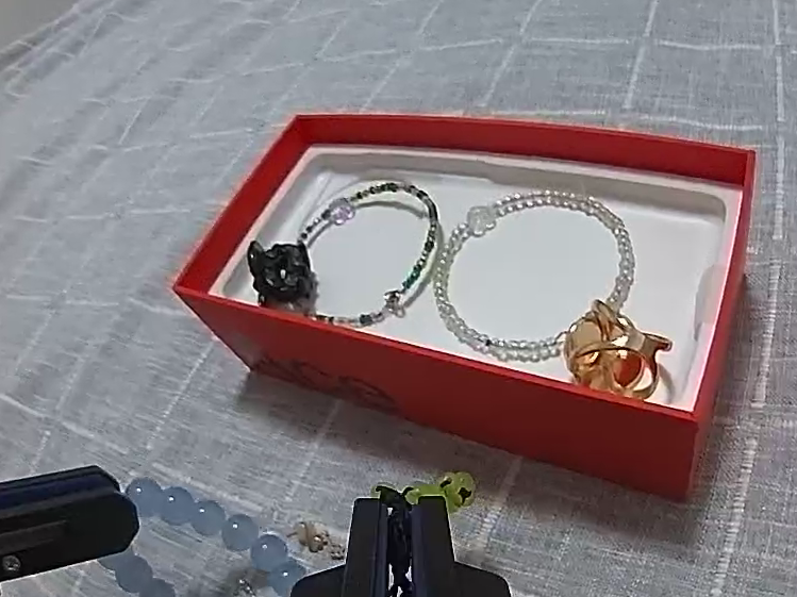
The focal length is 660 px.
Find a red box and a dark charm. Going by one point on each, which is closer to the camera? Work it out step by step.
Red box: at (630, 442), depth ≈ 16.5 cm
Dark charm: at (281, 269), depth ≈ 23.6 cm
Depths: 16.5 < 23.6
Closer: red box
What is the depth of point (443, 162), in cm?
24.3
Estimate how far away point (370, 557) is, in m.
0.101
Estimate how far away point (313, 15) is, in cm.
48.1
